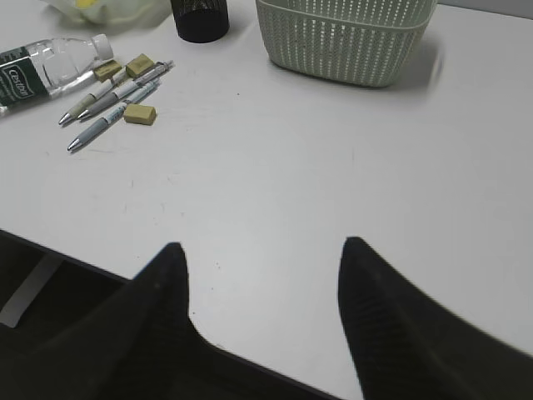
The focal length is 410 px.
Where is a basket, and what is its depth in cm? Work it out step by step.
Location: (358, 42)
Endpoints: (265, 43), (417, 43)
Size in the image = 417 - 265 = 152 px
Physical size ≈ 18.2 cm
Depth = focal length · physical size / size in the image = 410 · 18.2 / 152 = 49.1 cm
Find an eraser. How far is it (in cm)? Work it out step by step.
Location: (136, 114)
Endpoints: (125, 112), (156, 116)
Size in the image = √((156 - 125)² + (116 - 112)²) = 31 px
Physical size ≈ 3.6 cm
Depth = focal length · physical size / size in the image = 410 · 3.6 / 31 = 47.6 cm
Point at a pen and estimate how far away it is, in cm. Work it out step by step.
Location: (106, 121)
Endpoints: (68, 151), (158, 79)
Size in the image = √((158 - 68)² + (151 - 79)²) = 115 px
Physical size ≈ 14.8 cm
Depth = focal length · physical size / size in the image = 410 · 14.8 / 115 = 52.8 cm
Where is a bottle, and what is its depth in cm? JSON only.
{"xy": [36, 70], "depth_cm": 50.6}
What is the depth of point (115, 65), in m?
0.552
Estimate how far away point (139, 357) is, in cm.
7.7
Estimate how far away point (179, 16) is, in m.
0.574
